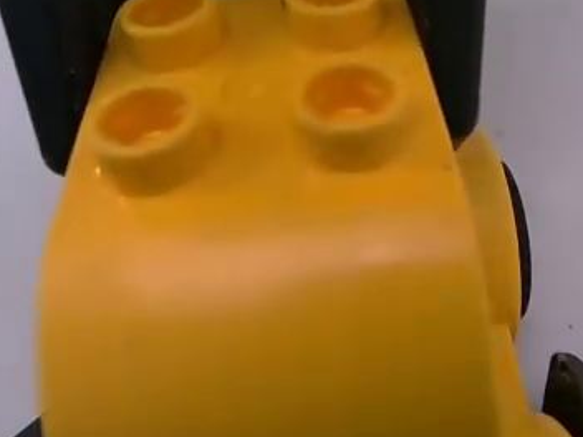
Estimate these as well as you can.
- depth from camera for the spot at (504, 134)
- about 14 cm
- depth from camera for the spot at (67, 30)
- about 6 cm
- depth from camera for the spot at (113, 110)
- about 6 cm
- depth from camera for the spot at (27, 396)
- about 12 cm
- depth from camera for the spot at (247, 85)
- about 6 cm
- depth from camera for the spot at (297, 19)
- about 6 cm
